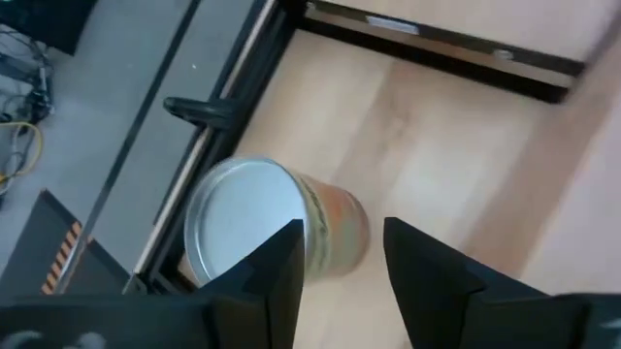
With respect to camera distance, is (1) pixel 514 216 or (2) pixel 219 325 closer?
(2) pixel 219 325

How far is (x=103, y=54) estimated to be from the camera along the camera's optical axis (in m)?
1.702

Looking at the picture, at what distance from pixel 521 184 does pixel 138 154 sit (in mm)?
1532

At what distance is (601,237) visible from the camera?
0.177 m

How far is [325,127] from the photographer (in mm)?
257

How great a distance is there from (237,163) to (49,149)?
216.0cm

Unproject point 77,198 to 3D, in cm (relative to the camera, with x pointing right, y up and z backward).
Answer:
(-118.8, -10.6, -156.2)

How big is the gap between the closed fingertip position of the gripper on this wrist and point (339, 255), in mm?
75

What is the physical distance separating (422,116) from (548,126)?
0.077m

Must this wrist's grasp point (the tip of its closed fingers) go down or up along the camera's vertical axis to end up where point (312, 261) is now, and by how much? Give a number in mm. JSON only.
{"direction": "down", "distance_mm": 21}

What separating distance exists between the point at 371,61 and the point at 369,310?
0.189 m

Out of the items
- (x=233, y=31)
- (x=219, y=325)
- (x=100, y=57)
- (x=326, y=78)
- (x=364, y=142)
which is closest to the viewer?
(x=219, y=325)

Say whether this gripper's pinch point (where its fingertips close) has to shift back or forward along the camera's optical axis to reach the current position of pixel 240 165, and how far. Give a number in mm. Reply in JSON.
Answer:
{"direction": "forward", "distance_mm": 49}

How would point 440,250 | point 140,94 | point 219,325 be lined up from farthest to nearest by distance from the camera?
point 140,94 > point 440,250 > point 219,325

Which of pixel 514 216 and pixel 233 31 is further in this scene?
pixel 233 31

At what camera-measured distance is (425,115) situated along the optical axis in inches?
8.94

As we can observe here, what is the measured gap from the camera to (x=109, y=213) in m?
1.421

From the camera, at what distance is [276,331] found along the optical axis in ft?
0.213

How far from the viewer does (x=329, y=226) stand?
16.3 centimetres

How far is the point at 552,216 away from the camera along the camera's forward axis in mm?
187

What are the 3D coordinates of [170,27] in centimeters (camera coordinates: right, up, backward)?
(-69.3, 72.5, -150.7)

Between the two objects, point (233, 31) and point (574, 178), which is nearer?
point (574, 178)

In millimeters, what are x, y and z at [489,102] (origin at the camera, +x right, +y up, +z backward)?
(119, 51, -211)

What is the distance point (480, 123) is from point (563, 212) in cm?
7.3

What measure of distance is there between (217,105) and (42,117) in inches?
86.84

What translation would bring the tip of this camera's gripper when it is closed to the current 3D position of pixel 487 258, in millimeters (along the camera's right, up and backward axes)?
(100, -32, -87)

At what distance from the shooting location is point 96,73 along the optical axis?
169.6 centimetres
